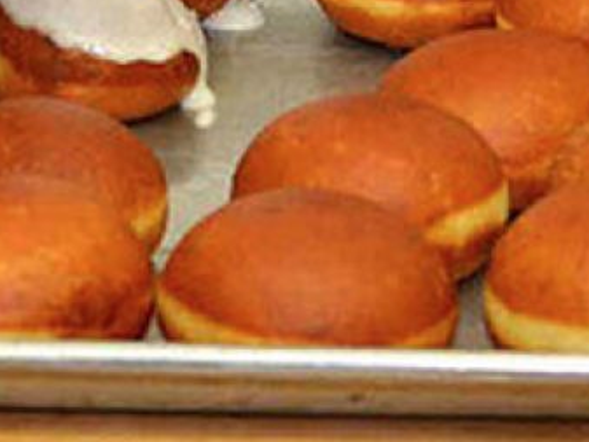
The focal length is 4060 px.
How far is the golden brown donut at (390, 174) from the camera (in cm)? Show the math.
Edges: (258, 132), (508, 220)
Physical size ≈ 8.5 cm
Size in pixels = √((508 − 258)² + (220 − 132)²) = 265 px
Depth = focal length × physical size ÷ size in pixels = 4060 × 8.5 ÷ 265 = 130.2 cm
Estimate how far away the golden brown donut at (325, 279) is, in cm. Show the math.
Edges: (157, 279), (457, 288)
Physical size ≈ 9.2 cm
Size in pixels = √((457 − 157)² + (288 − 279)²) = 300 px
Depth = focal length × physical size ÷ size in pixels = 4060 × 9.2 ÷ 300 = 124.5 cm
